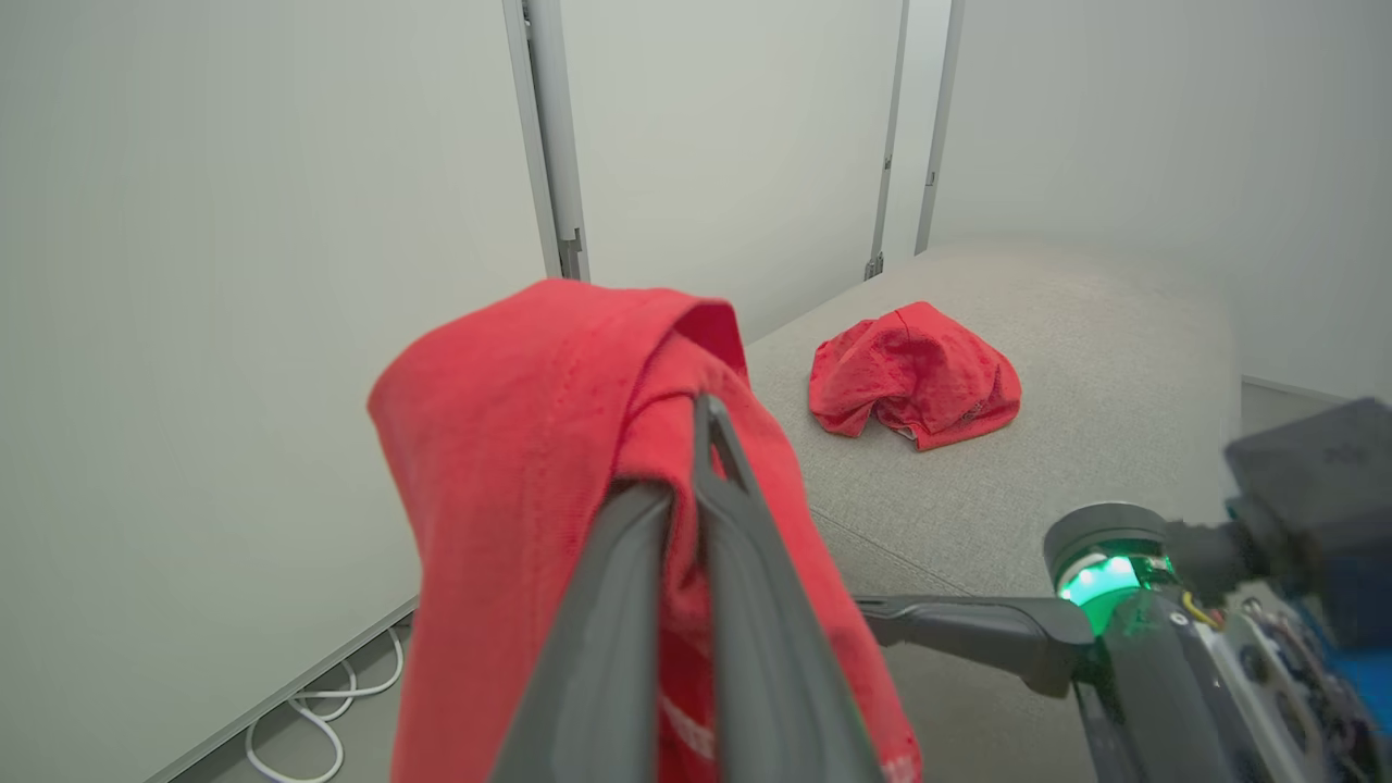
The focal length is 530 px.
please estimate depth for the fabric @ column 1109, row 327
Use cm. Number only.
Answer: 71.5
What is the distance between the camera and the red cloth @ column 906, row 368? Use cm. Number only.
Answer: 49.8
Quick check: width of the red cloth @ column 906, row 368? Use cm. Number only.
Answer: 13.0
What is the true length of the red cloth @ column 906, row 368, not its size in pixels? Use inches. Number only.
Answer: 7.2
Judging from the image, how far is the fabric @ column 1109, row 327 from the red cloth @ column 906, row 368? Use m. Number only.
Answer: 0.435
